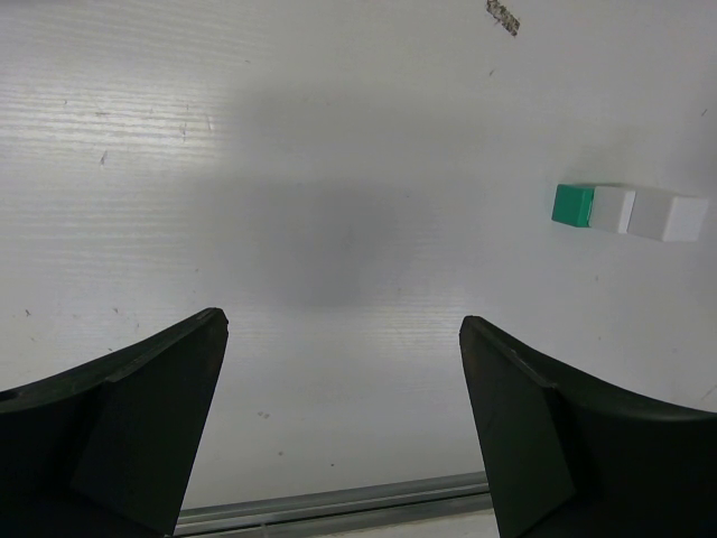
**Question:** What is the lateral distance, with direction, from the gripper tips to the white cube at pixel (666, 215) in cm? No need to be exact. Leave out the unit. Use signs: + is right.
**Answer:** 20

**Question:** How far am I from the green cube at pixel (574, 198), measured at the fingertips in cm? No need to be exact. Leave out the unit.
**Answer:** 26

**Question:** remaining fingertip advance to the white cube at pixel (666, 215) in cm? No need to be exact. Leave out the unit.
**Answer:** 12

